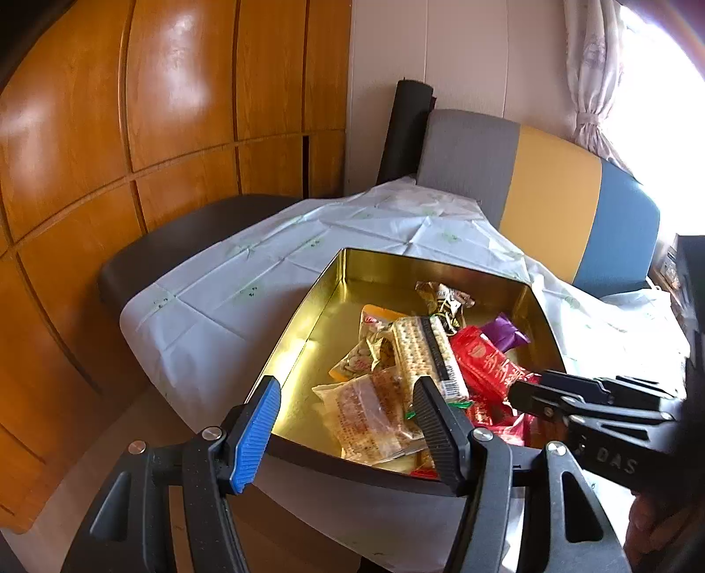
Operator: i need the depth for the gold tin tray seen at [304, 353]
Robot: 11.1 in
Operator: For my depth test, please say which of the bench backrest seen at [551, 194] and pixel [545, 407] is the farther object.
Robot: the bench backrest seen at [551, 194]
Operator: Give me the range from the camera to the white tablecloth seen at [211, 304].
Robot: 13.3 in
Operator: how far between pixel [476, 262] and pixel [304, 169]
Robot: 37.4 in
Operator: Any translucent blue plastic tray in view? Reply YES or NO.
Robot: NO
Operator: closer one? pixel [493, 222] / pixel [359, 262]
Robot: pixel [359, 262]
